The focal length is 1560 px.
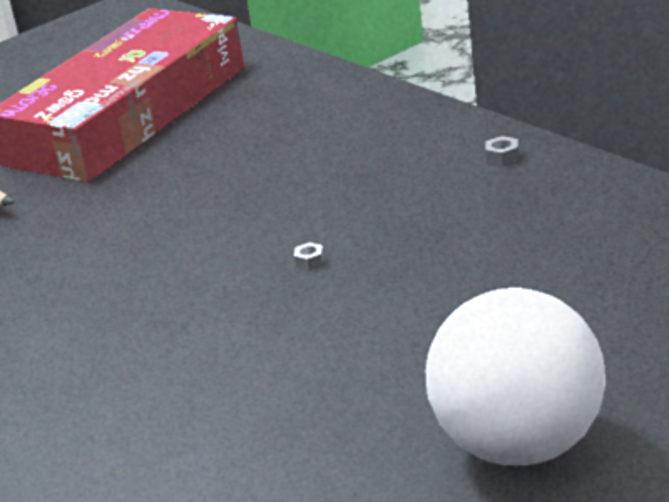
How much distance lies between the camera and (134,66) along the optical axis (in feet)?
3.00

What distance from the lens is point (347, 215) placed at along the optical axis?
2.605 ft

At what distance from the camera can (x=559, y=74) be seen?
1.32m

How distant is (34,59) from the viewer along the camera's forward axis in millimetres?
1039

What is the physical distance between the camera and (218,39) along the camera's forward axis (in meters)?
0.95

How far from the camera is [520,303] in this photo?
0.58 metres

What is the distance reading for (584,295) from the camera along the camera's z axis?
27.61 inches

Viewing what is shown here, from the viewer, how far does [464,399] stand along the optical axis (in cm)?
57.1

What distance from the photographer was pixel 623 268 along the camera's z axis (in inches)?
28.20
